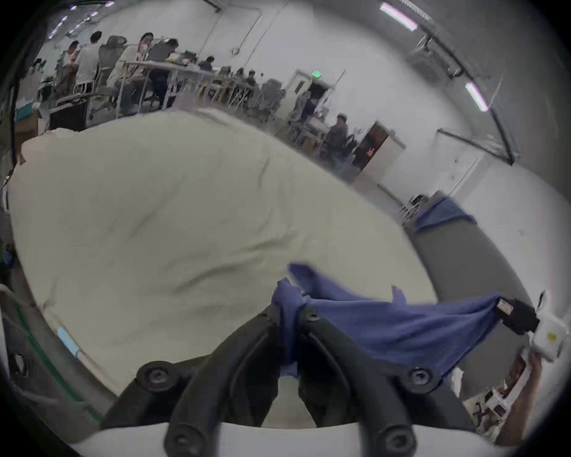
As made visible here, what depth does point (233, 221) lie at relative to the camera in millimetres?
429

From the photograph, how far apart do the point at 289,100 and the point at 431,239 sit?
6835mm

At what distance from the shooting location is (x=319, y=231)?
0.602m

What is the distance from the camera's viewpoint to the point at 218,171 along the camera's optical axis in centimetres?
54.7

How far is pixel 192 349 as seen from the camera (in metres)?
0.201

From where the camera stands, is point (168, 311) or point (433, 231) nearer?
point (168, 311)

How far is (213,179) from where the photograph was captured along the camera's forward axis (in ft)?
1.662

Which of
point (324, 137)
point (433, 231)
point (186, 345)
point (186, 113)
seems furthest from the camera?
point (324, 137)

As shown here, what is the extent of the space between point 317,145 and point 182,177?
372.9cm

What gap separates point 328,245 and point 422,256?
100.9 cm

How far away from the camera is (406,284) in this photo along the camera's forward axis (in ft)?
2.236

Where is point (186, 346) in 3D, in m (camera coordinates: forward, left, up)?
(0.199, 0.149, -0.177)

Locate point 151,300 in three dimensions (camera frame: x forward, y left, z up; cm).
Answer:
(21.3, 21.3, -11.5)

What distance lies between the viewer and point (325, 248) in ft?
1.814

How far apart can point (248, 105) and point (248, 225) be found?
5.145 meters

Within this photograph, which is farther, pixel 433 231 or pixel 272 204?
pixel 433 231

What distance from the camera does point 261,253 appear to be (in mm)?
407

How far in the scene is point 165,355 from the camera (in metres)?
0.172

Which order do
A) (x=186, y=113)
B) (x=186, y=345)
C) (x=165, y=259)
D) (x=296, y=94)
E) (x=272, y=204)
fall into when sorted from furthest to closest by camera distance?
(x=296, y=94) → (x=186, y=113) → (x=272, y=204) → (x=165, y=259) → (x=186, y=345)

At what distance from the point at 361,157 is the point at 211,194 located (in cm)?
736.1

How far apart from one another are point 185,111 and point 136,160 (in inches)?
28.01

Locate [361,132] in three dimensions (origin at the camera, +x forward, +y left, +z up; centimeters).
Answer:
(581.9, -293.5, 372.7)
